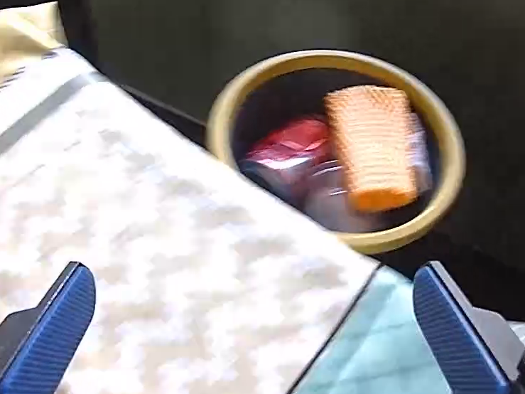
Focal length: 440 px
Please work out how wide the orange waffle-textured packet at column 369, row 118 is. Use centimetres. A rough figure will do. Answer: 7 centimetres
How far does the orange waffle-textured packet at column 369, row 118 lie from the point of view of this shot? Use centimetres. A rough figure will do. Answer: 40 centimetres
